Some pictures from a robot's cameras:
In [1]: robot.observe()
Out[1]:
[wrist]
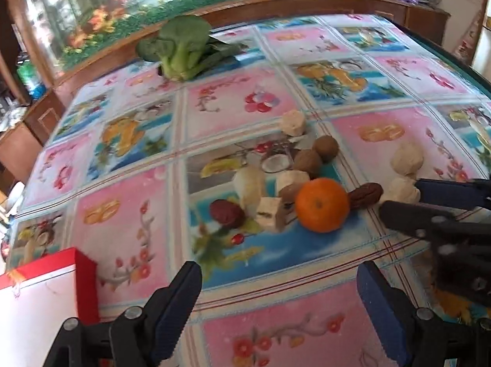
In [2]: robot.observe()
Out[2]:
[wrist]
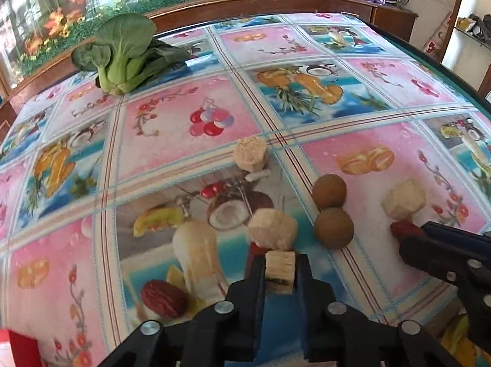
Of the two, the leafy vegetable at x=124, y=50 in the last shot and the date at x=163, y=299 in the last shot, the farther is the leafy vegetable.
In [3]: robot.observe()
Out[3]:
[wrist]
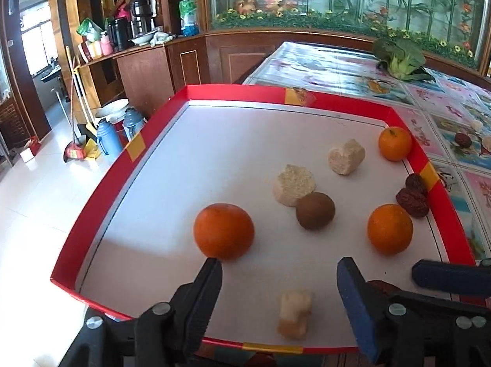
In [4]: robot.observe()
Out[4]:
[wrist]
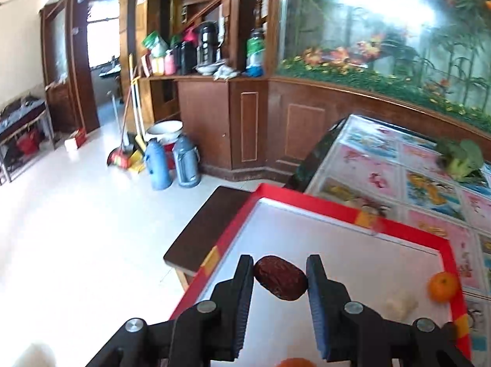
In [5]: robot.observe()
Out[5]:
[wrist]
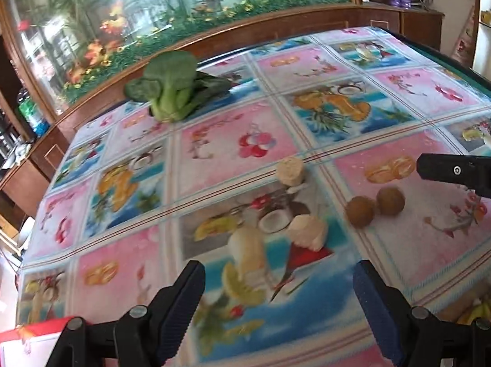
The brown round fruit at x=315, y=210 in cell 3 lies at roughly 0.145 m from the camera.
